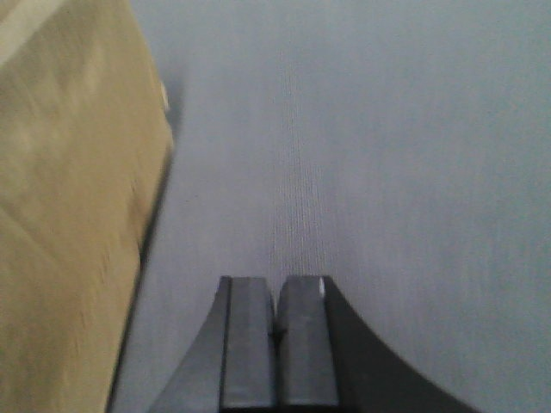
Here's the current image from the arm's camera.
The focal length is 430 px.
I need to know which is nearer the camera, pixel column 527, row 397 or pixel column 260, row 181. Pixel column 527, row 397
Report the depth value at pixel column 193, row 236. 394 millimeters
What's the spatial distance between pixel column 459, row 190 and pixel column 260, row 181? 185 millimeters
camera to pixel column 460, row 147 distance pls 422 millimeters
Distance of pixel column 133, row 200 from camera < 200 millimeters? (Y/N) N
